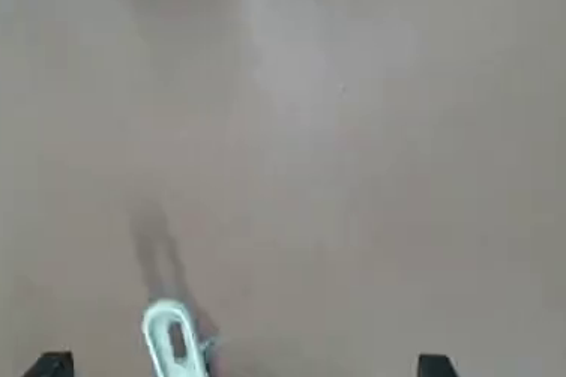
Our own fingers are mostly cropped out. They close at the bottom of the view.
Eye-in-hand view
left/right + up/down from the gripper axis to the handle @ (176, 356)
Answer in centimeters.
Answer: Left by 7.8 centimetres; down by 12.9 centimetres.
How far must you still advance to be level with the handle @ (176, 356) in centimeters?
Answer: 28.3 centimetres.
